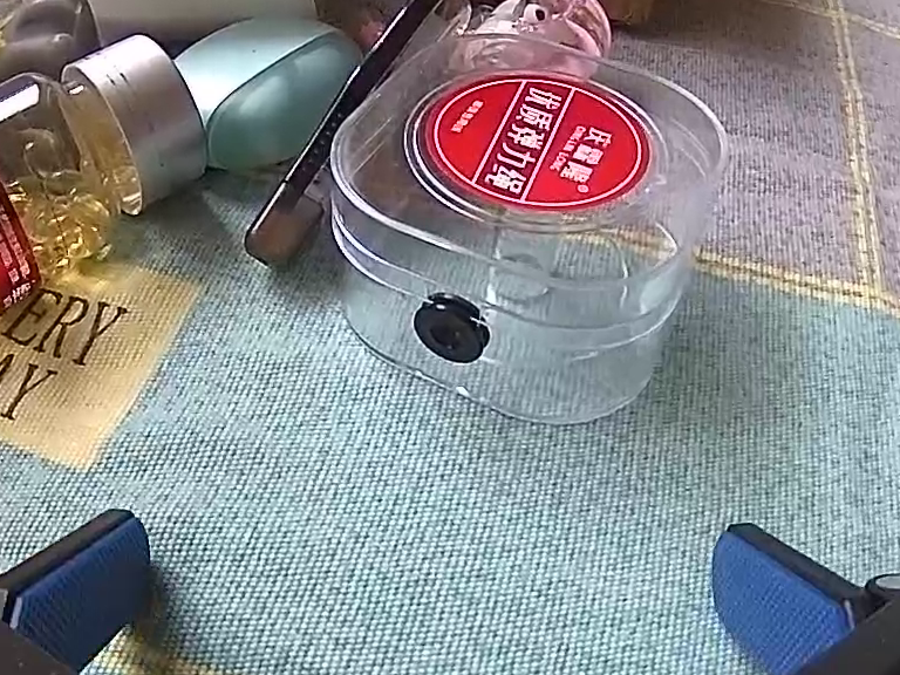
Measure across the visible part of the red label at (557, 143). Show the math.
Real size ≈ 4.5 cm
Endpoints: (423, 143), (649, 143)
Size in pixels = 649 - 423 = 226 px
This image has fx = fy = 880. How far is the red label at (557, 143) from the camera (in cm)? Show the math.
Depth = focal length × real size / size in pixels = 880 × 4.5 / 226 = 17.5 cm
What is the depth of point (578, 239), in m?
0.153
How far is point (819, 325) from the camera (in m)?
0.192
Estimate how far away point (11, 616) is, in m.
0.091
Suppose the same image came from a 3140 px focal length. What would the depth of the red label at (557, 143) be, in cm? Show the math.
Depth = focal length × real size / size in pixels = 3140 × 4.5 / 226 = 62.5 cm
